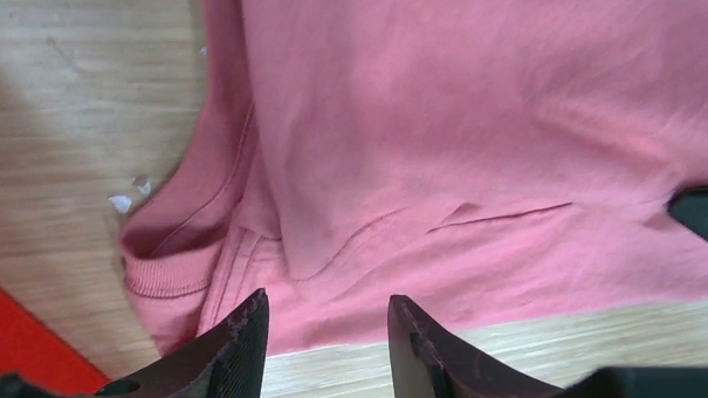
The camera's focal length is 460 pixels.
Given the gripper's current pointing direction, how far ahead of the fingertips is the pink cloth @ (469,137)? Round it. about 5 centimetres
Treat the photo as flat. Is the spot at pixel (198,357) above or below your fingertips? below
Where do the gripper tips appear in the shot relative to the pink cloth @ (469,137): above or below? below
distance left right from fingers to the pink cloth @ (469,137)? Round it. right by 5 centimetres
